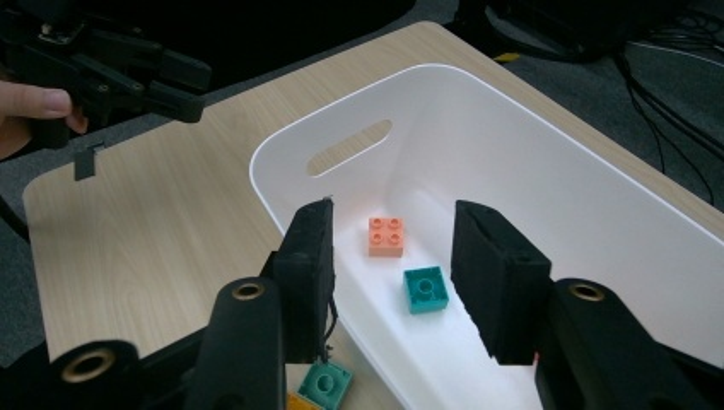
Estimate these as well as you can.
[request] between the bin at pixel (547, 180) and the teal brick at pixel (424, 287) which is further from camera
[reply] the teal brick
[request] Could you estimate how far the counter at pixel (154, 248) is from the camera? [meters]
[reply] approx. 0.365 meters
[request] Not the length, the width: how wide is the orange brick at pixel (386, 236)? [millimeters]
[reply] approx. 31 millimeters
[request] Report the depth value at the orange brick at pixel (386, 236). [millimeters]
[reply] approx. 345 millimeters
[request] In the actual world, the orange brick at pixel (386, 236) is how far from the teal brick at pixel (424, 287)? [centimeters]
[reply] approx. 5.9 centimeters
